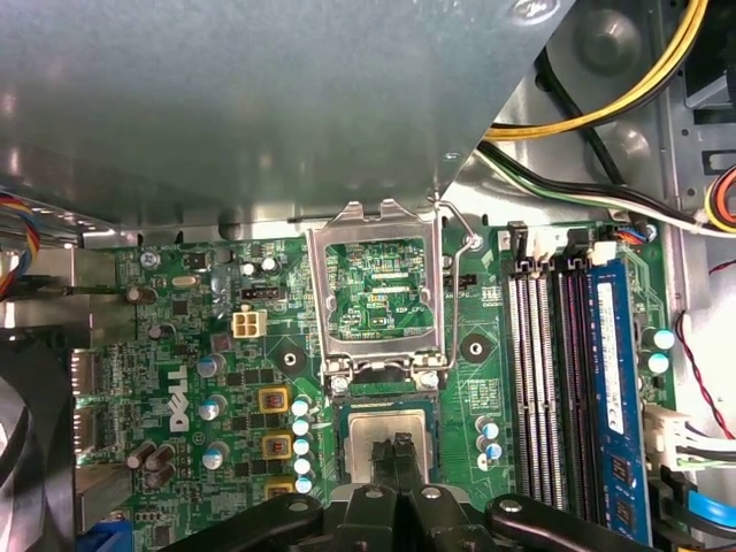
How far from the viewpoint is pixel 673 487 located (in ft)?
0.543

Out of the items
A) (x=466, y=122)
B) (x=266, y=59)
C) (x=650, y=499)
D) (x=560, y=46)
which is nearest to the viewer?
(x=266, y=59)

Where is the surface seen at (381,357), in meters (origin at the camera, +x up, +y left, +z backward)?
(-0.030, -0.005, -0.180)

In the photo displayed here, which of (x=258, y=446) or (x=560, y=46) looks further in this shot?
(x=560, y=46)

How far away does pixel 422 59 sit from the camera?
0.234ft

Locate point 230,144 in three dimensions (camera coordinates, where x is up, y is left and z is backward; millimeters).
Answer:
(31, 32, -104)

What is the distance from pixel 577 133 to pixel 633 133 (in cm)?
2.5

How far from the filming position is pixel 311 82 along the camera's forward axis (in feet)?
0.253

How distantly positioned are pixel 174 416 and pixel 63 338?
67 millimetres

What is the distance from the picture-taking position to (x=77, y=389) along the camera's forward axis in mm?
179

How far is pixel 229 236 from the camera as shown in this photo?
195 mm

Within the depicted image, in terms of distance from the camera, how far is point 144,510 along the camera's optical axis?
7.18 inches

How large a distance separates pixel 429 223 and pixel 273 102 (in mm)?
90

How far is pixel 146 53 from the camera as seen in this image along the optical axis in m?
0.065

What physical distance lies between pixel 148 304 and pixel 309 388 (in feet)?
0.247

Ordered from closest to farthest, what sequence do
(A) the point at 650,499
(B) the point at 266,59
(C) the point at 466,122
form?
(B) the point at 266,59 < (C) the point at 466,122 < (A) the point at 650,499

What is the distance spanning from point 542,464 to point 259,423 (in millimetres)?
115

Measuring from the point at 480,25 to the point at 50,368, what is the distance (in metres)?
0.137

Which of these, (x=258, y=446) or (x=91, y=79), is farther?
(x=258, y=446)

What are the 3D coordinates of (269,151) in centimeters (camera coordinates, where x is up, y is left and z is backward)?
(3.2, 2.4, -11.0)

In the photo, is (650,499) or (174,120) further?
(650,499)

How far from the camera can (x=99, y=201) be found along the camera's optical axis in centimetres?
14.8

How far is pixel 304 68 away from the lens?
0.237 feet
